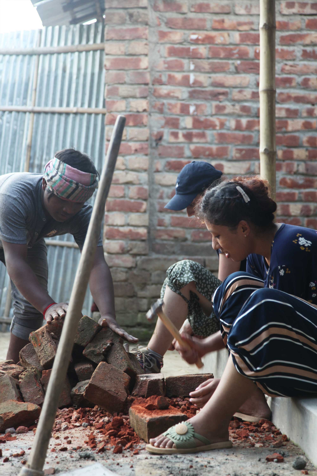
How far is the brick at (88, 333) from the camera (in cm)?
242.4
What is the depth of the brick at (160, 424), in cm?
179.6
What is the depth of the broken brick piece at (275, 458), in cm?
160.4
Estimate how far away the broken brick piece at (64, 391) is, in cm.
225.6
